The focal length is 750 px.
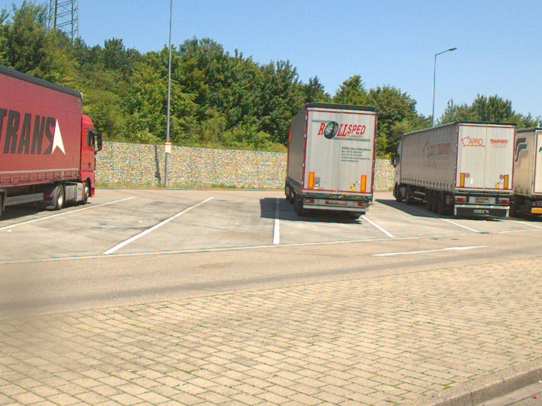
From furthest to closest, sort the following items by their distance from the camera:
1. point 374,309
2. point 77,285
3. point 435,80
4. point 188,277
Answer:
1. point 435,80
2. point 188,277
3. point 77,285
4. point 374,309

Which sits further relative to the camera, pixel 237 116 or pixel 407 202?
pixel 237 116

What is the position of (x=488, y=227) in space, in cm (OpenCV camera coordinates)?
(810, 86, 2791)

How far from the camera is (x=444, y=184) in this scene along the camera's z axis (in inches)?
1326

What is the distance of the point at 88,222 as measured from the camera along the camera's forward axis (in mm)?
22172

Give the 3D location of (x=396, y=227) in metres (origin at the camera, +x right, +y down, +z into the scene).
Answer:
(4.33, 0.82, 25.77)

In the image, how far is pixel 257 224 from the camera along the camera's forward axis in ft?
79.7

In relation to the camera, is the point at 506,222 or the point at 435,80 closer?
the point at 506,222

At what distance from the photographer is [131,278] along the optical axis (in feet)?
37.9

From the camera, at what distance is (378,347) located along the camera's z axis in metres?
6.64

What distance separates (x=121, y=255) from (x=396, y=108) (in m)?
58.3

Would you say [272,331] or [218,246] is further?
[218,246]

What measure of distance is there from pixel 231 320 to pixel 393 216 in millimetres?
24453

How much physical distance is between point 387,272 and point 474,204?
20.6 metres

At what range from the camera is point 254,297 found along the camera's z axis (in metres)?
8.92

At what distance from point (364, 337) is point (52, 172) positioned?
65.3ft

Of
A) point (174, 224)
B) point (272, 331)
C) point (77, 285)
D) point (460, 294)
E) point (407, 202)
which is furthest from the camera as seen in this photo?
point (407, 202)

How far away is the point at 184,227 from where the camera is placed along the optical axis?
22.3 metres

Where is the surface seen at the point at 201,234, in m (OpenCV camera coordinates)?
(-1.88, 0.80, 20.45)

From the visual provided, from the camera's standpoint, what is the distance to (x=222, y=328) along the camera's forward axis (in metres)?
7.21

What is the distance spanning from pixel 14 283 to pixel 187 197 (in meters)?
28.3

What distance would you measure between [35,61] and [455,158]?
26684 mm

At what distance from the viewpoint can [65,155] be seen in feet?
86.4
